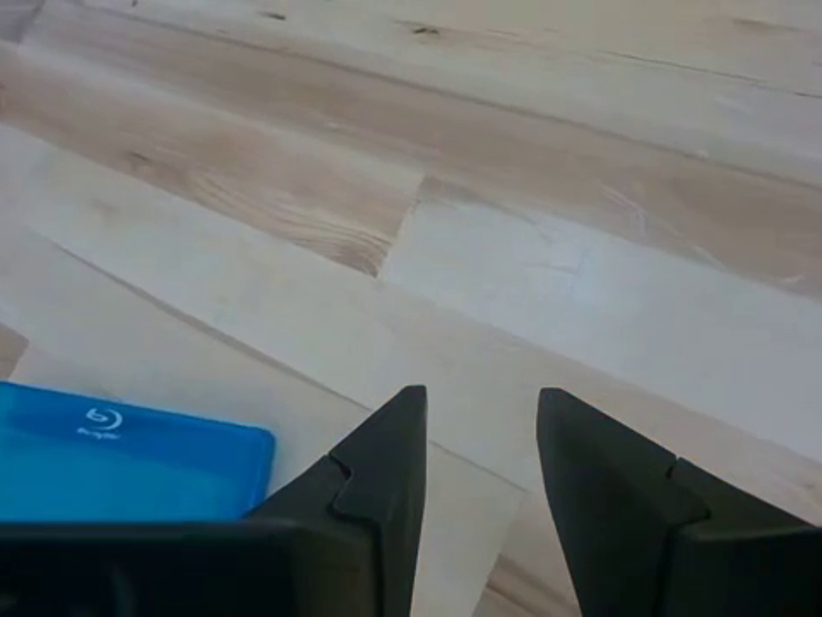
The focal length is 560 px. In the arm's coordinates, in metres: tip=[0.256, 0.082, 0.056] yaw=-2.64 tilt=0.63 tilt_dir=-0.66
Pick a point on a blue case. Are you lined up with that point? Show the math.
Blue case: at (79, 456)
Going straight down, the gripper lands at: (528, 416)
Error right in the image ≈ -0.172 m
Error up in the image ≈ -0.015 m
Image right, in the arm's axes = (cos(yaw), sin(yaw)) = (cos(-2.64), sin(-2.64)) = (-0.877, -0.481)
Image up, in the arm's axes = (-sin(yaw), cos(yaw)) = (0.481, -0.877)
Move = error right · image right + error up · image up = -0.172 · (-0.877, -0.481) + (-0.015) · (0.481, -0.877) = (0.144, 0.096) m
New position = tip + move = (0.256, 0.082) + (0.144, 0.096) = (0.400, 0.178) m
Distance to move = √(0.144² + 0.096²) = 0.173 m
Lined up (within 0.02 m)? 0.173 ≥ 0.02, so no
